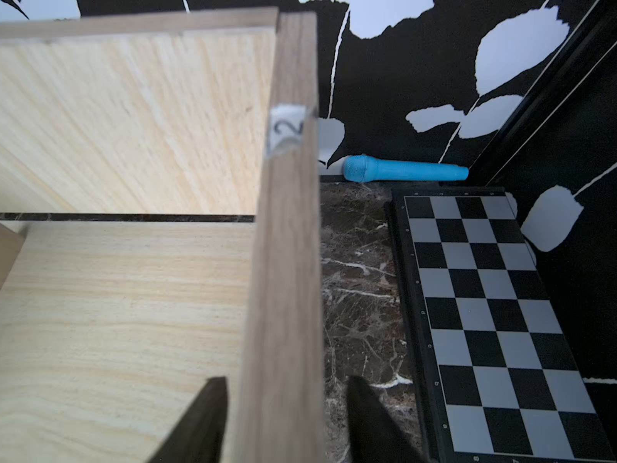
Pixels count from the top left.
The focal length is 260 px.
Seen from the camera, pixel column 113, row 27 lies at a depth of 9.2 cm.
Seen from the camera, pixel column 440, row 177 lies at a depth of 51.7 cm.
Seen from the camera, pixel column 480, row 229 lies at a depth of 42.4 cm.
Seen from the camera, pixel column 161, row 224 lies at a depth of 18.0 cm.
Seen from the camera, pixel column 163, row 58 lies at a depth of 9.5 cm.
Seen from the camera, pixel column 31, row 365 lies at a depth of 14.8 cm.
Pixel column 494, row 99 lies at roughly 41.7 cm from the camera.
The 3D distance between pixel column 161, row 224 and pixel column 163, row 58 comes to 11.5 cm.
